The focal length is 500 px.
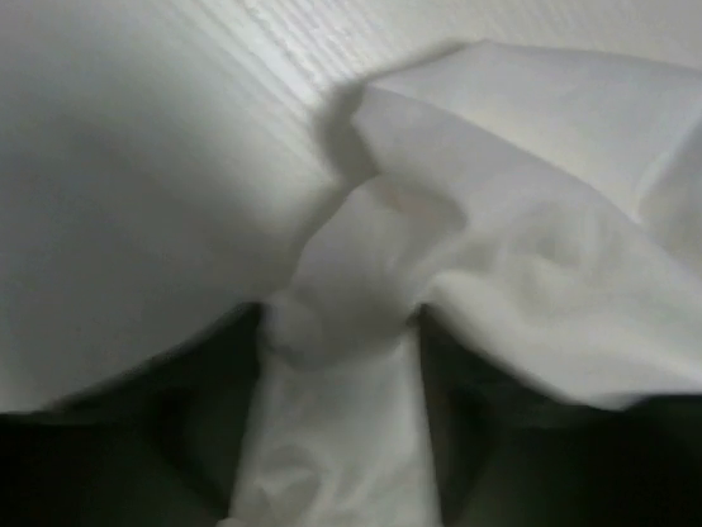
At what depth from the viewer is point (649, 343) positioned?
0.149 meters

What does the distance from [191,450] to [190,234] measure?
0.069 meters

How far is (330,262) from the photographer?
132 millimetres

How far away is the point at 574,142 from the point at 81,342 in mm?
148

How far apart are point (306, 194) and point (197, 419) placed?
0.246 ft

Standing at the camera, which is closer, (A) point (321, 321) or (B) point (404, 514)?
(A) point (321, 321)

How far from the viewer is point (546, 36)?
0.148m

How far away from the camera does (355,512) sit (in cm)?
18.9

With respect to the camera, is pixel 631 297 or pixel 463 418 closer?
pixel 463 418

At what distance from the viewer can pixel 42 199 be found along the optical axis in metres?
0.124

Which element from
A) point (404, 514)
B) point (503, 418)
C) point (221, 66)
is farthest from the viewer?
point (404, 514)

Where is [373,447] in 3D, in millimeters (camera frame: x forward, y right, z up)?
(174, 8, -64)

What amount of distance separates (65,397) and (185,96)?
0.091 m

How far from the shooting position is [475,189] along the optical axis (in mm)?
118

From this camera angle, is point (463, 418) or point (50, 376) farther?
point (50, 376)

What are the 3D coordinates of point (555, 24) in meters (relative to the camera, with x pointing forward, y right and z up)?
(0.148, 0.062, 0.072)

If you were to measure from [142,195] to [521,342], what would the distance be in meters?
0.113

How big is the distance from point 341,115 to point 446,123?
0.033 meters

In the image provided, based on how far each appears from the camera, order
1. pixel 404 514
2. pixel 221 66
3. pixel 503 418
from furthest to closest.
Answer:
1. pixel 404 514
2. pixel 221 66
3. pixel 503 418

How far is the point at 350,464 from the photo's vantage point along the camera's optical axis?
17.6 centimetres

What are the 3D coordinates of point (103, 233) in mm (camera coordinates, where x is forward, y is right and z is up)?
(130, -65, 8)

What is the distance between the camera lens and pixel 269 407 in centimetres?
15.5

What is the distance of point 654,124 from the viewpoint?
5.59 inches
